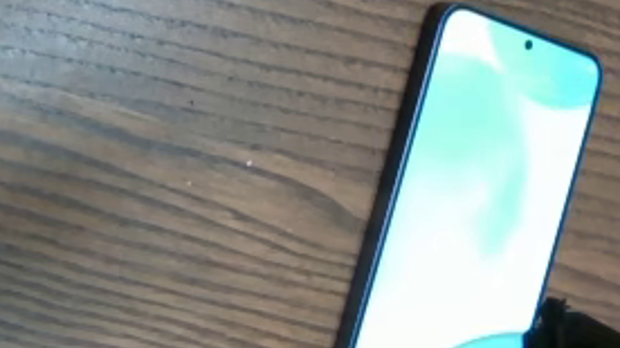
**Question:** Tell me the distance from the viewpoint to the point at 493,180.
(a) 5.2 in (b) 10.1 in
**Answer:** (b) 10.1 in

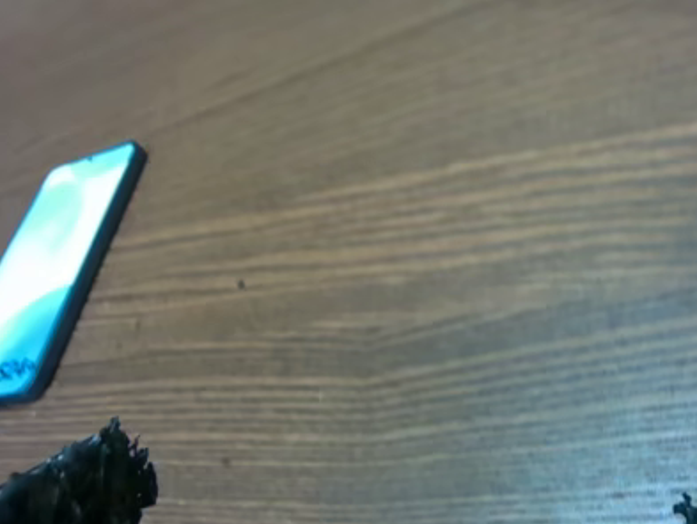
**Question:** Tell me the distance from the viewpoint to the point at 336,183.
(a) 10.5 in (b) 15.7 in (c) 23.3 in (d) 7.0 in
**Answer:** (a) 10.5 in

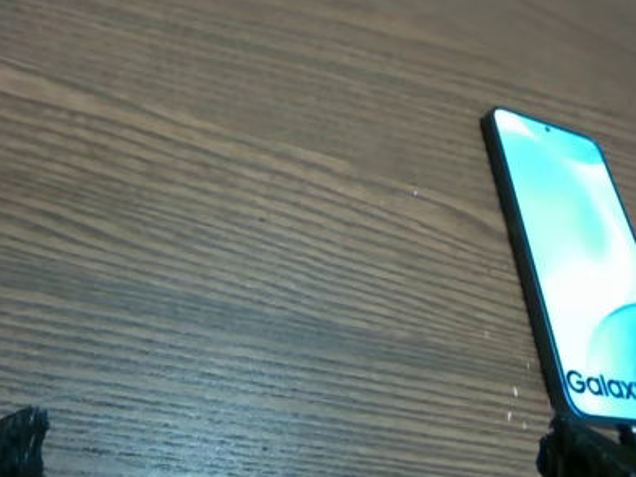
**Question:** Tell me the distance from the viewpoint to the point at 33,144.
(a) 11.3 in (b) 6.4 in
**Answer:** (b) 6.4 in

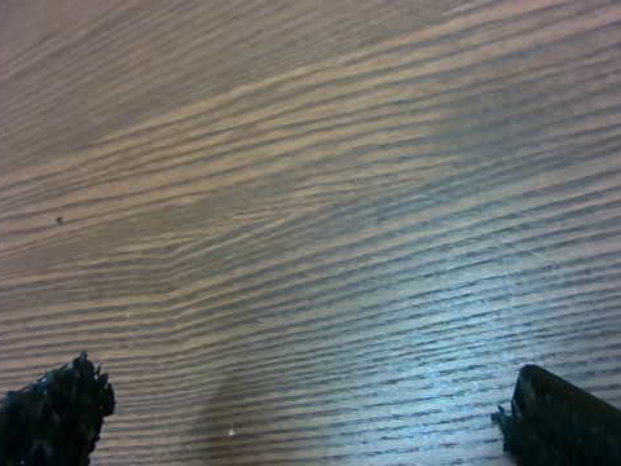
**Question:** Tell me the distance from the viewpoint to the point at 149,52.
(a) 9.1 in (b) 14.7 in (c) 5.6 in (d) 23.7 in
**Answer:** (a) 9.1 in

